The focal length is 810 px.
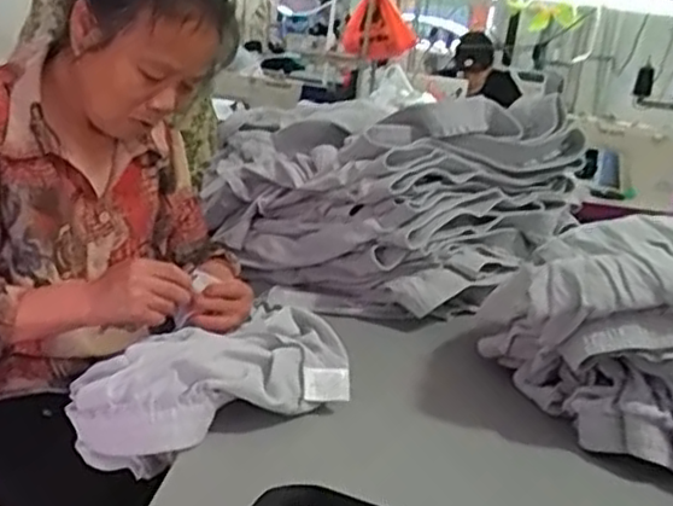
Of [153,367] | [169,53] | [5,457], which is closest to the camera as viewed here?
[153,367]

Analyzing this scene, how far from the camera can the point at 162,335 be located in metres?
0.906

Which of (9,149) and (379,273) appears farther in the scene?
(379,273)

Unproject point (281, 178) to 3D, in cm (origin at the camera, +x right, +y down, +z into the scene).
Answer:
(-8.6, -11.7, 127.3)

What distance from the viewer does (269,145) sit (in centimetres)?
141.6

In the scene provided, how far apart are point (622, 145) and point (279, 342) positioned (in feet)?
6.436

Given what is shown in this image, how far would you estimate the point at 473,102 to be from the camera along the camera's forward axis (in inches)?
50.99

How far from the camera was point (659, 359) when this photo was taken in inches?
33.54

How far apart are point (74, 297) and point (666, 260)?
65.1 centimetres

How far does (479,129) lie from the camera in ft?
4.100

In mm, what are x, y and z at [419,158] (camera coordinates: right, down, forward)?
(122, -139, 1213)

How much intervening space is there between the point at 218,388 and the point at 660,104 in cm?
235.5

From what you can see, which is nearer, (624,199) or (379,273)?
(379,273)

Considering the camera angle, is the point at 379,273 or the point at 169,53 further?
the point at 379,273

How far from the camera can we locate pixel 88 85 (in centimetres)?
94.4

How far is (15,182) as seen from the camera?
926 millimetres

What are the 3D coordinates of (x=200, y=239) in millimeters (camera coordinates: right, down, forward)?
(-196, -19, 1165)

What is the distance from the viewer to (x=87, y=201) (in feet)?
3.262

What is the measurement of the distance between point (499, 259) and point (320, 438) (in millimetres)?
469

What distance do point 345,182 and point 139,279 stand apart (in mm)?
388

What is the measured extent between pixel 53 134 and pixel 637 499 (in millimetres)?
754

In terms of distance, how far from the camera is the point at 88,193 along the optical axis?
3.262 feet

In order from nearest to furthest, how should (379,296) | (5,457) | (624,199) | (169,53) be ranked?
(169,53), (5,457), (379,296), (624,199)
